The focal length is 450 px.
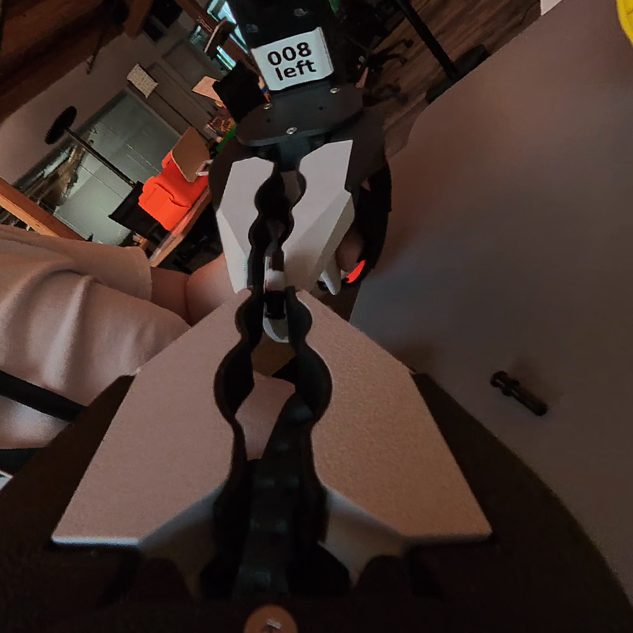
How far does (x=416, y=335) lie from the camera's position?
0.252 metres

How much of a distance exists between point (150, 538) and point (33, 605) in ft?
0.051

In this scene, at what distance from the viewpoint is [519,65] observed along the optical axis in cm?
37.9

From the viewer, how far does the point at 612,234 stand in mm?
200

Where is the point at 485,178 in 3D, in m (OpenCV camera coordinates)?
(0.107, -0.090, 0.306)

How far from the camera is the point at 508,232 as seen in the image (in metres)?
0.253

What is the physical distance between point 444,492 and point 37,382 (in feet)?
0.969

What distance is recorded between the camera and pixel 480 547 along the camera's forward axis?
6.5 centimetres

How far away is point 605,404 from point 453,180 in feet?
0.730

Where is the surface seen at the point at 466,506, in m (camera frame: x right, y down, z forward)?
(0.022, 0.029, 0.070)

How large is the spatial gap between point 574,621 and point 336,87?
0.262m

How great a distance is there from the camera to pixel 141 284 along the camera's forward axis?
438 millimetres

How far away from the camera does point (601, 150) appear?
0.790ft

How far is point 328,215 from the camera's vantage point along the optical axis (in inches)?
7.44

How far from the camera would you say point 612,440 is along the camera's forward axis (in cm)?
14.8

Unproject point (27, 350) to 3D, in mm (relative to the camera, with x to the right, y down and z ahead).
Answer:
(-204, 24, 293)
